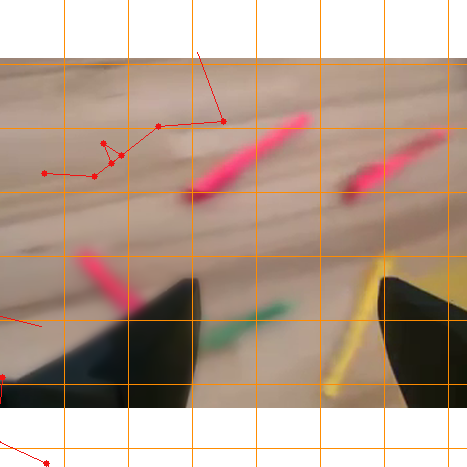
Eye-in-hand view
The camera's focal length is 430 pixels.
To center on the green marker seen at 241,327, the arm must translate left.
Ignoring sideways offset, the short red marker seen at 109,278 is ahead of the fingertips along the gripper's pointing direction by 19.2 cm.
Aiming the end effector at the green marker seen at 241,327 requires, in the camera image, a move down.
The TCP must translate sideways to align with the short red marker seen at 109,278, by 12.0 cm left.
